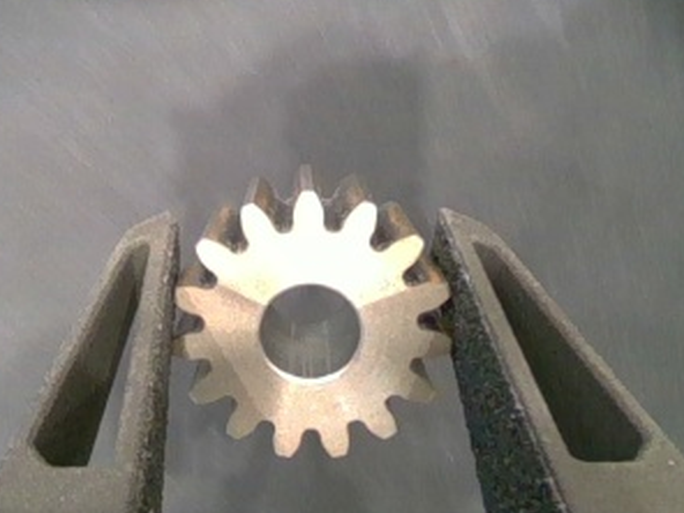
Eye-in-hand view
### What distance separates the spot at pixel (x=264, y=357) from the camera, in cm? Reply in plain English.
The spot at pixel (x=264, y=357) lies at roughly 10.8 centimeters from the camera.

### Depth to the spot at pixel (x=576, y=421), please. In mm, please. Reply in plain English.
The camera is separated from the spot at pixel (x=576, y=421) by 93 millimeters.

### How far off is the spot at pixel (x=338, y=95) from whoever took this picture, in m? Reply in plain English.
The camera sees the spot at pixel (x=338, y=95) at a depth of 0.178 meters.

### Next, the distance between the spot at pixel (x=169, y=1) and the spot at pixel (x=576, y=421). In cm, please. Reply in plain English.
The distance separating the spot at pixel (x=169, y=1) and the spot at pixel (x=576, y=421) is roughly 13.1 centimeters.

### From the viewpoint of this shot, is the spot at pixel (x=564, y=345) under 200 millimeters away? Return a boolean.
True

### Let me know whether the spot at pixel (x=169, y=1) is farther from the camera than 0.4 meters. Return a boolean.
False

